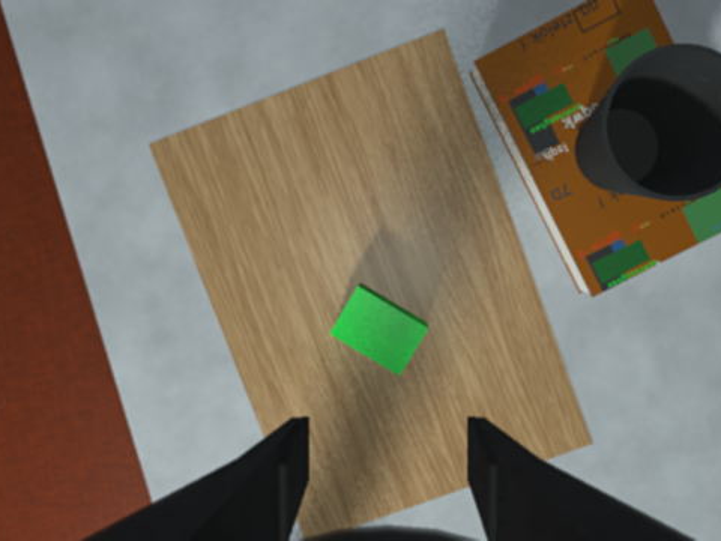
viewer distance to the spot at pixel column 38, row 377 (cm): 119.8
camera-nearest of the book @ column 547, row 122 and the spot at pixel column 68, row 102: book @ column 547, row 122
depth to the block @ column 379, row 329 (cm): 39.4
